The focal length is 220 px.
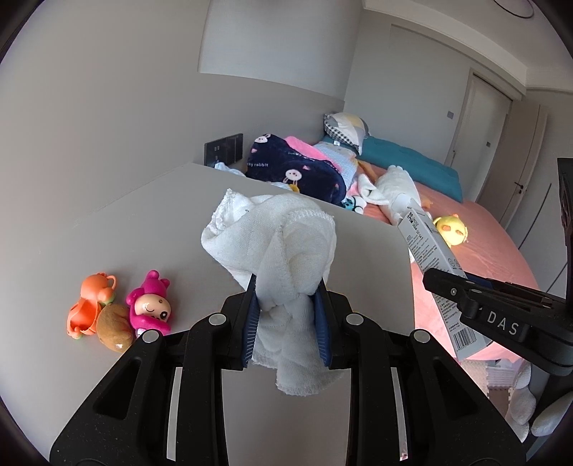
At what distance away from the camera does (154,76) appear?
0.892ft

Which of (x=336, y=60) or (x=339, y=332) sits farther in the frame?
(x=336, y=60)

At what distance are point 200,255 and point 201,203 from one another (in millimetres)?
122

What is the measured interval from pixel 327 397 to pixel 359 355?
130mm

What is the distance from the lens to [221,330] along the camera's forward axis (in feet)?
0.23

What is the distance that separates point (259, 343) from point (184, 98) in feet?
1.55

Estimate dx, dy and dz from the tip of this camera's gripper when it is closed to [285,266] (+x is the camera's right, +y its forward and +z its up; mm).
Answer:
(-1, -36, 18)

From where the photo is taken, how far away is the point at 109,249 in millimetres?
222

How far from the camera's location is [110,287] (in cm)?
15.9

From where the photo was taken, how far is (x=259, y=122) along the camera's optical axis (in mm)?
715

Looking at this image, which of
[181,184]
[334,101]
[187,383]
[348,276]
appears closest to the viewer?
[187,383]

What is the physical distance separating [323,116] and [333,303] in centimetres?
176.7

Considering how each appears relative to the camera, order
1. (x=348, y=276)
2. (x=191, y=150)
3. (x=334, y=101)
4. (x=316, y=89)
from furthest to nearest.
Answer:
(x=334, y=101) → (x=316, y=89) → (x=191, y=150) → (x=348, y=276)

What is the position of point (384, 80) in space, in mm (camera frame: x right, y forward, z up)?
(1211, 2114, 1853)

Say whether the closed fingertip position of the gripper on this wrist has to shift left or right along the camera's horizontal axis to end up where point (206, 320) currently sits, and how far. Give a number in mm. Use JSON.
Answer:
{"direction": "left", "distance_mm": 30}

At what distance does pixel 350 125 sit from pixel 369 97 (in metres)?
1.14

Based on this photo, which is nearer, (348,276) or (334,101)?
(348,276)

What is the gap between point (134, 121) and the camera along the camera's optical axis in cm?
28.4

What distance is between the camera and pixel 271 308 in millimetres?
101

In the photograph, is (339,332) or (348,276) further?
(348,276)

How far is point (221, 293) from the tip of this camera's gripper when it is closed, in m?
0.11

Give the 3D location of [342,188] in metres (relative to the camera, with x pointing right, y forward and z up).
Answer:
(0.154, 0.605, 0.113)

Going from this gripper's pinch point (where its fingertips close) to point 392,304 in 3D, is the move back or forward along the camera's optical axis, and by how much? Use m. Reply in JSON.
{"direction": "forward", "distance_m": 0.105}

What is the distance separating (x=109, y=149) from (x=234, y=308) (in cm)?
36.2

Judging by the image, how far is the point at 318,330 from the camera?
0.285 feet

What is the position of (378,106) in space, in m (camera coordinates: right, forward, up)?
(1.147, 2.333, 1.544)

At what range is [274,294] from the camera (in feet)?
0.32
